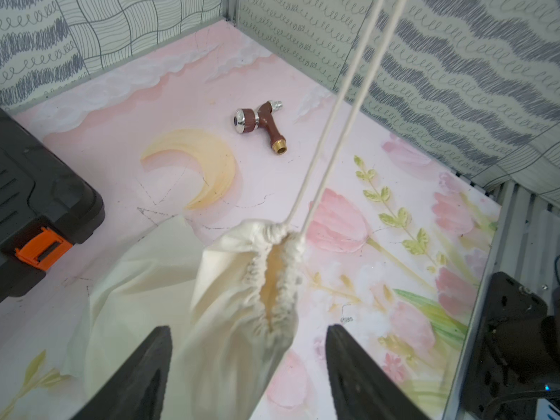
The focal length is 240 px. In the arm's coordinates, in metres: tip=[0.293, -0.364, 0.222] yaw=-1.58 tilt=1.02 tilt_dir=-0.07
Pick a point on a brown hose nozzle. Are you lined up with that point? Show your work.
Brown hose nozzle: pixel (261, 123)
Where the gripper would land if lowered vertically: (231, 351)
Offset right in the image ~ 0.041 m
Offset up in the image ~ 0.331 m
Image right, in the arm's axes = (cos(yaw), sin(yaw)) = (cos(-1.58), sin(-1.58)) = (-0.009, -1.000)
Image up, in the arm's axes = (-sin(yaw), cos(yaw)) = (1.000, -0.009)
Move = offset right * image right + offset up * image up = 0.041 * (-0.009, -1.000) + 0.331 * (1.000, -0.009) = (0.331, -0.044) m
Target = tip + move = (0.293, -0.364) + (0.331, -0.044) = (0.624, -0.408) m
Length of the move = sqrt(0.331**2 + (-0.044)**2) = 0.334 m
Lined up (within 0.02 m)? 0.334 >= 0.02, so no
